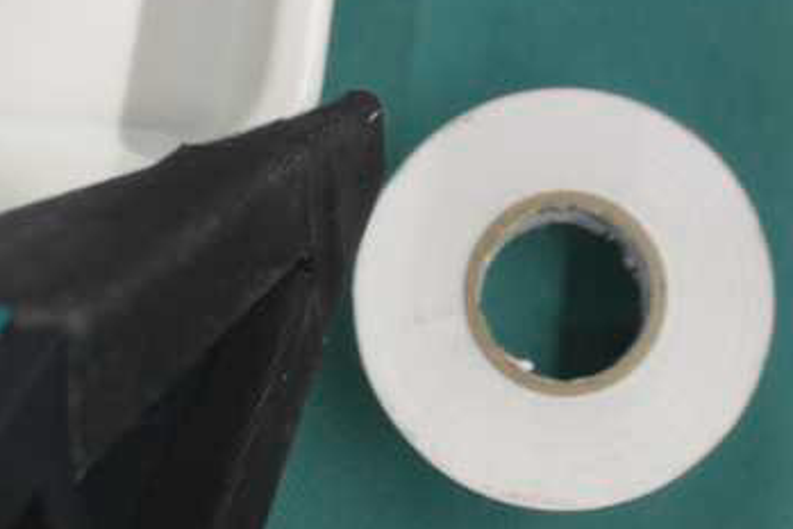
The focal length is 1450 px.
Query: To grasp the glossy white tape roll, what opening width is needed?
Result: 7.5 centimeters
